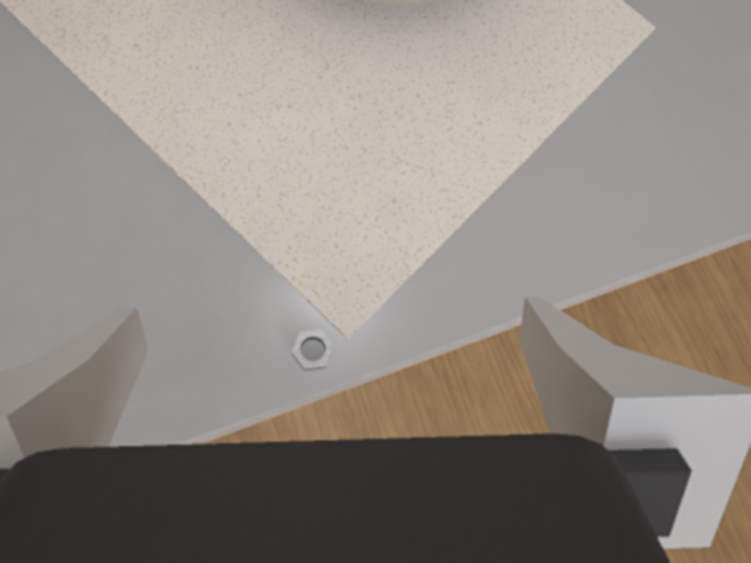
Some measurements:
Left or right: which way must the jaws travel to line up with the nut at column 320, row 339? left
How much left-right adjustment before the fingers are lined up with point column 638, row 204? right by 14.9 centimeters
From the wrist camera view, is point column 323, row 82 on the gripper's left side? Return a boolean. true
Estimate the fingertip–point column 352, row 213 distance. 13.2 centimeters
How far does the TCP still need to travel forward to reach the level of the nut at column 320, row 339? 8.3 centimeters
